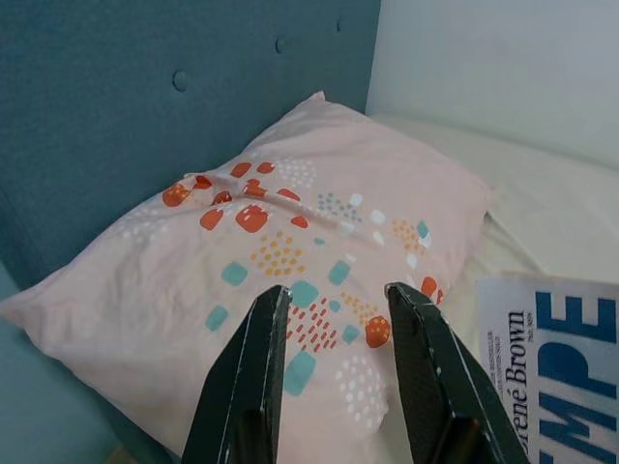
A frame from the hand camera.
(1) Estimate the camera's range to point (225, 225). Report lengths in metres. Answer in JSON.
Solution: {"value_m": 0.440}
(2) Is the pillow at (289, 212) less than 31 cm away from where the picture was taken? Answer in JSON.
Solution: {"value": false}
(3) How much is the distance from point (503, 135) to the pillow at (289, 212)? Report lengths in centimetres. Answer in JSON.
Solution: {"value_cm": 72.0}
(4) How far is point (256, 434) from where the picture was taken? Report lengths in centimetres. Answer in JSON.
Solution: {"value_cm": 7.0}
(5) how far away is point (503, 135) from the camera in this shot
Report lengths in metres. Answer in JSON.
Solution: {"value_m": 0.957}
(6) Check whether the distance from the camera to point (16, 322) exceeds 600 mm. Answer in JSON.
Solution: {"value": false}
